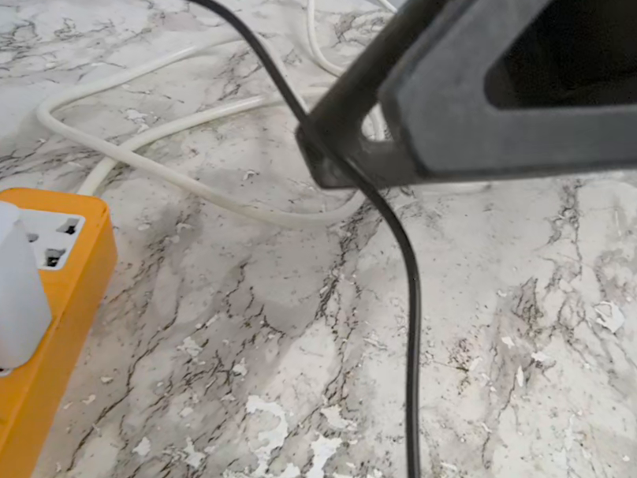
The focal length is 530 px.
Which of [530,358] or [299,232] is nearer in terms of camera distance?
[530,358]

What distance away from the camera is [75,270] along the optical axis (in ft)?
0.814

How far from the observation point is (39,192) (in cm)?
27.9

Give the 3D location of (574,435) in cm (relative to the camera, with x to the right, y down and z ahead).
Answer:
(13.1, 9.4, 25.1)

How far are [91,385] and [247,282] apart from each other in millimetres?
85

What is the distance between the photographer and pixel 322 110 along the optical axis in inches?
4.35

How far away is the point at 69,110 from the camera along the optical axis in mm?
379

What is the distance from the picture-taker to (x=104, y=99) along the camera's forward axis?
0.395 metres

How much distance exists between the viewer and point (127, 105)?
0.393 metres

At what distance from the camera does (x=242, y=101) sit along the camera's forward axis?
40.9cm

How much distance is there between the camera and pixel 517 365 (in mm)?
277

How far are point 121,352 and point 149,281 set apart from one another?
0.134 ft

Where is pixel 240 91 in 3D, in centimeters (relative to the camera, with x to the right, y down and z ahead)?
(-5.7, -10.7, 43.1)

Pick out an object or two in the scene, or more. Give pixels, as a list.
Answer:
- black cable (413,337)

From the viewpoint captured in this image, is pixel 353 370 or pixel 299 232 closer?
pixel 353 370

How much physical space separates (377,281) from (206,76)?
227mm

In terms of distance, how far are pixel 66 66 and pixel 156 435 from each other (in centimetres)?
28.7

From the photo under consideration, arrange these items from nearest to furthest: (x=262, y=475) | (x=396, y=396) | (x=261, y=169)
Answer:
(x=262, y=475) → (x=396, y=396) → (x=261, y=169)
